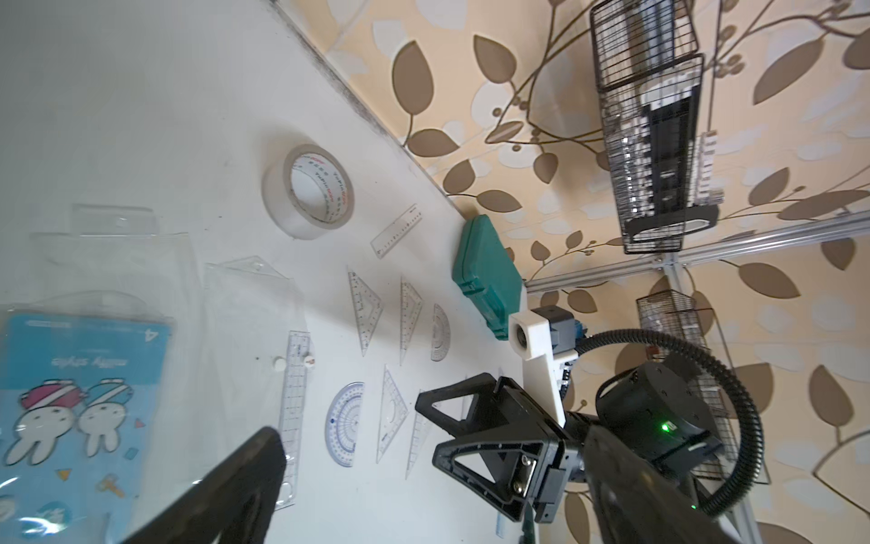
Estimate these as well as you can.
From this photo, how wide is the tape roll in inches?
It's about 4 in across.
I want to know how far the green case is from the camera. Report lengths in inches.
About 26 in.
